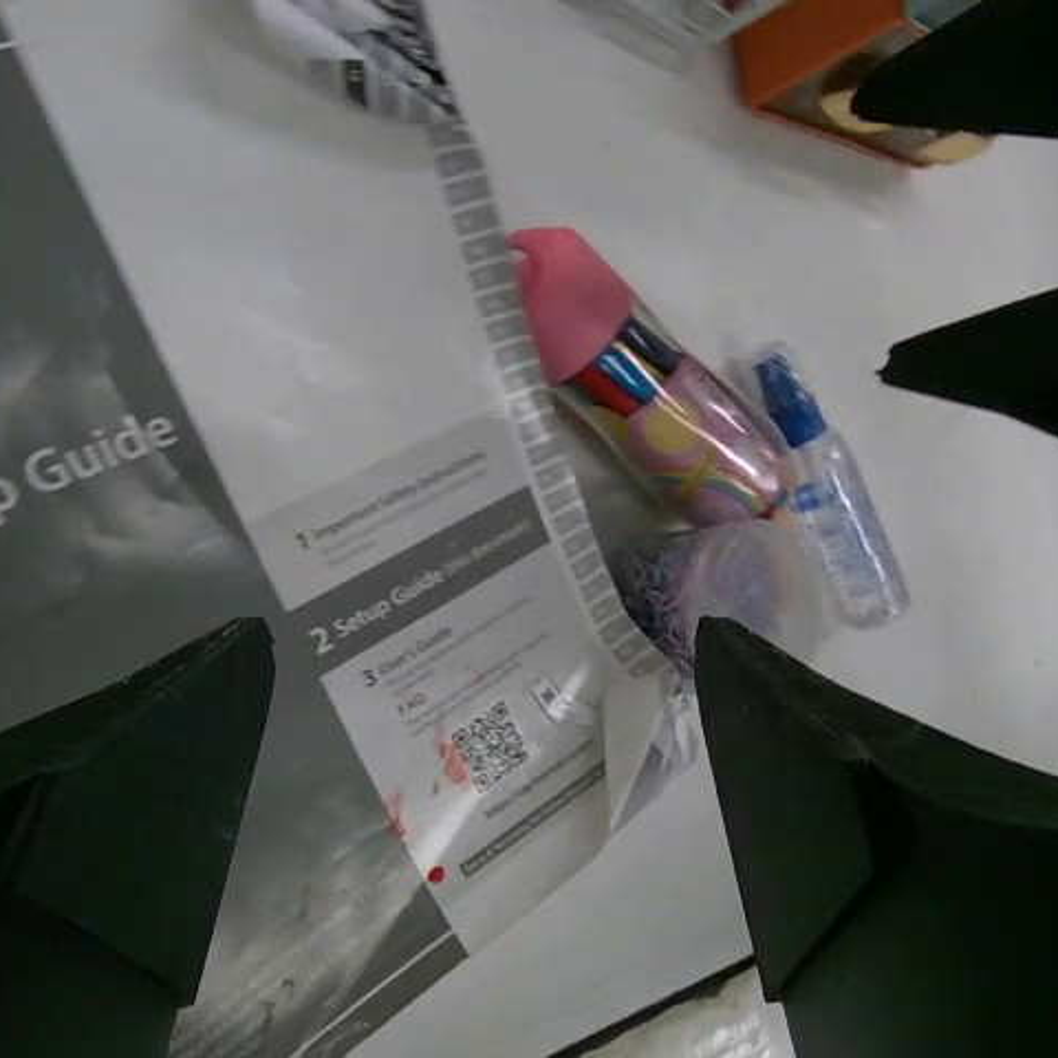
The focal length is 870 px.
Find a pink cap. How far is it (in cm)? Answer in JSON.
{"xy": [576, 296], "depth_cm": 26.3}
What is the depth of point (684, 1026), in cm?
30.9
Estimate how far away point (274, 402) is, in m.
0.22
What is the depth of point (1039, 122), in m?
0.23
